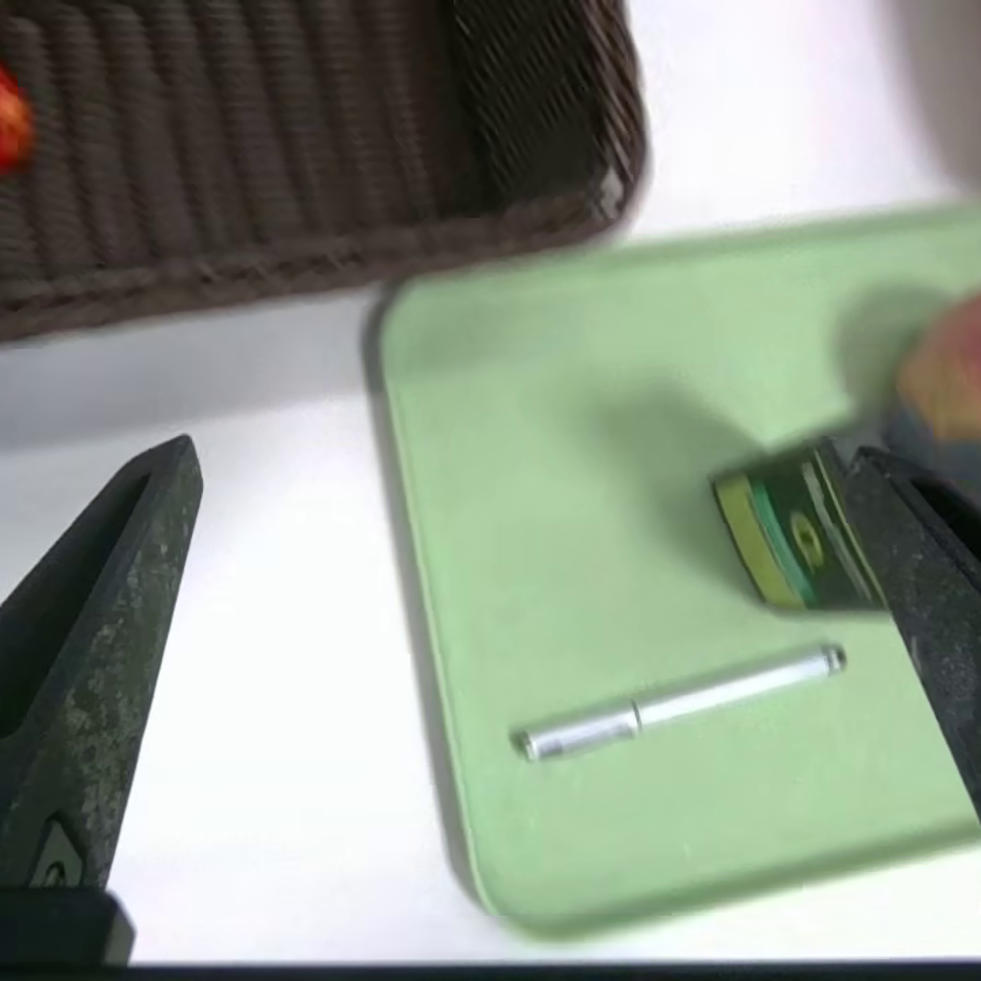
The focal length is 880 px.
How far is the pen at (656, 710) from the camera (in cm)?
36.9
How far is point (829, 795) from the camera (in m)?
0.356
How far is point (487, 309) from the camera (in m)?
0.372
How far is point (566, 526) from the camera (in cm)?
36.2
